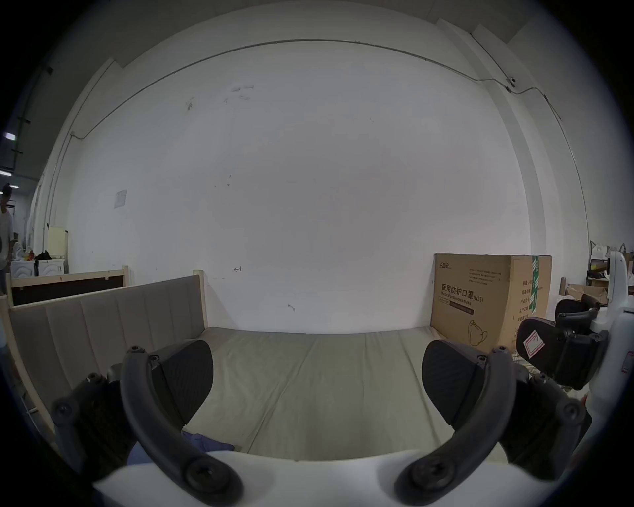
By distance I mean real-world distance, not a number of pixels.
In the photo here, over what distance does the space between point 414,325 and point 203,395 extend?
129.8cm

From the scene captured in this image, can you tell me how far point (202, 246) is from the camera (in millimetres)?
1077

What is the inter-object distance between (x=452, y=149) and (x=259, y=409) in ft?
6.132

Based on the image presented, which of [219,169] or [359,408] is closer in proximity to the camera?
[359,408]

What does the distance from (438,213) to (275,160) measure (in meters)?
1.116

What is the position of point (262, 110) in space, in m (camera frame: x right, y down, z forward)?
(-0.401, -1.050, 1.063)

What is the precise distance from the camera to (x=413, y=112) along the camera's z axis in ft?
3.448

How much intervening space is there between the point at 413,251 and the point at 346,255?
43.1cm

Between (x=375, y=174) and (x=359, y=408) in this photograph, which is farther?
(x=375, y=174)

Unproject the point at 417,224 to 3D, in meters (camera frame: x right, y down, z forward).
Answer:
(0.632, -0.189, 1.073)

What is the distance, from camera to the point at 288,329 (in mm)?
1080

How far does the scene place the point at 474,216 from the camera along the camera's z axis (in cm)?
104.3

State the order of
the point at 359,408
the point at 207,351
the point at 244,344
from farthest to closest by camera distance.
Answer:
the point at 244,344
the point at 359,408
the point at 207,351

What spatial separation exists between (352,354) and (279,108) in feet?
5.276

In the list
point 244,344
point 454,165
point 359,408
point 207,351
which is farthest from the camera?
point 454,165

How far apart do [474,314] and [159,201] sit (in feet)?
6.992

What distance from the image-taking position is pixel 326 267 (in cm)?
107.8

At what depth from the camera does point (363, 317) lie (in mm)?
1079

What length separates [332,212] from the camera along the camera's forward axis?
1.074 meters

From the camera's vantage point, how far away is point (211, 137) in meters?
1.066

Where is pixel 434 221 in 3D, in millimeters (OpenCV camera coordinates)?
(765, -216, 1067)

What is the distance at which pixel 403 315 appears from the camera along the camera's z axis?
3.541 feet

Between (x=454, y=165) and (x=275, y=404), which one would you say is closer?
(x=275, y=404)
